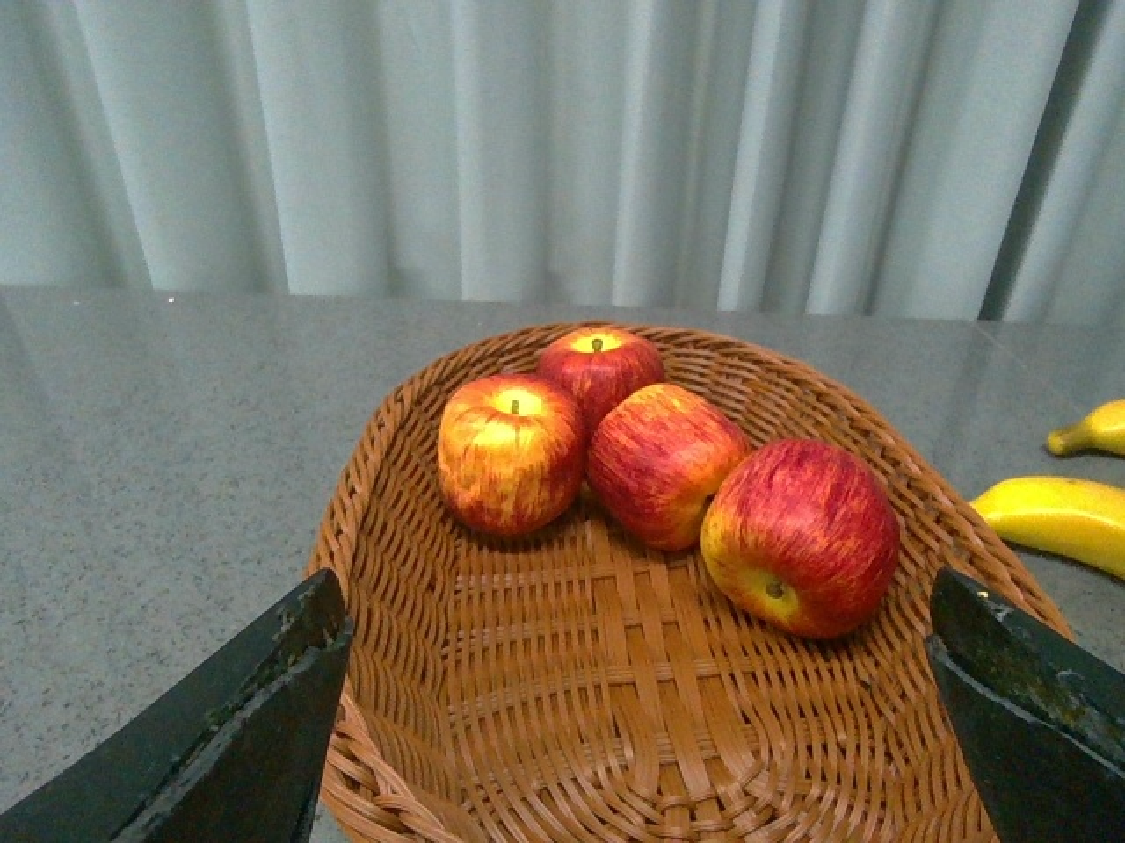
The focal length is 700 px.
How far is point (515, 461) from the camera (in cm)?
29.2
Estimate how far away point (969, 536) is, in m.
0.247
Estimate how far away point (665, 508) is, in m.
0.288
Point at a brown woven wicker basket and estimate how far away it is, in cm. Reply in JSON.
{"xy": [559, 684], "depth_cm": 25.4}
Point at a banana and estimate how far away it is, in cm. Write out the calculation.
Pixel: (1067, 517)
Edge pixels: (1044, 551), (1067, 479)
Apparent size = √((1067 − 1044)² + (551 − 479)²) = 76 px
Physical size ≈ 3.8 cm
Depth = focal length × physical size / apparent size = 700 × 3.8 / 76 = 35.0 cm
